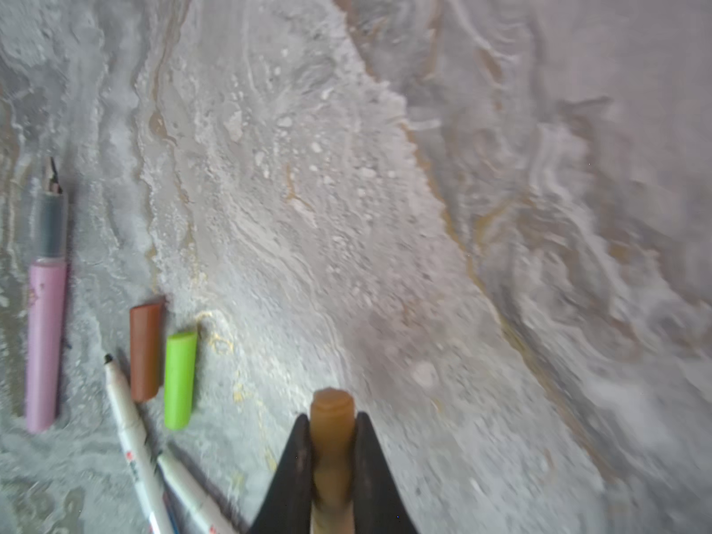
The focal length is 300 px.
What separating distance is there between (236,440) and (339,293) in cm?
8.4

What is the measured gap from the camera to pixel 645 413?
131 mm

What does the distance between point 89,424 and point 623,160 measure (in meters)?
0.258

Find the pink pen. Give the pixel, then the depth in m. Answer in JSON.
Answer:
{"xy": [44, 341], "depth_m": 0.125}

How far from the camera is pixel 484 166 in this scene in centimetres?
11.8

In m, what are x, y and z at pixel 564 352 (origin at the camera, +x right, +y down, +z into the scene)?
(0.083, 0.032, 0.129)

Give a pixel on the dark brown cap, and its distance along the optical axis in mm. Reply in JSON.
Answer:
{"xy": [144, 351], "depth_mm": 124}

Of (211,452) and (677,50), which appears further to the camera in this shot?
(211,452)

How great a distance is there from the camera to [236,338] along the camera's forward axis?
0.132 metres

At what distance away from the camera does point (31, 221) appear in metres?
0.126

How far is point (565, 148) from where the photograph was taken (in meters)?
0.117

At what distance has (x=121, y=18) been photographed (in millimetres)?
112

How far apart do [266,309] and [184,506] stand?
108 millimetres

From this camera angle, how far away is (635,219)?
12.0 cm

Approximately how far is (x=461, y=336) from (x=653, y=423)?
0.268ft

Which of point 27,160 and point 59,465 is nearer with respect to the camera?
point 27,160

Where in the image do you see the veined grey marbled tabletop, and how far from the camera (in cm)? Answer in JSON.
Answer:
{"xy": [365, 184], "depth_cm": 12.0}

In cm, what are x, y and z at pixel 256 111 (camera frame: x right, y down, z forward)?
(-4.0, -5.9, 11.7)

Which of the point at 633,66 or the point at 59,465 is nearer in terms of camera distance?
the point at 633,66

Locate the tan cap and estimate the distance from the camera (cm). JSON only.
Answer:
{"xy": [332, 405], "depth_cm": 8.1}

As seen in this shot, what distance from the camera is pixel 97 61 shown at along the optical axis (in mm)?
115
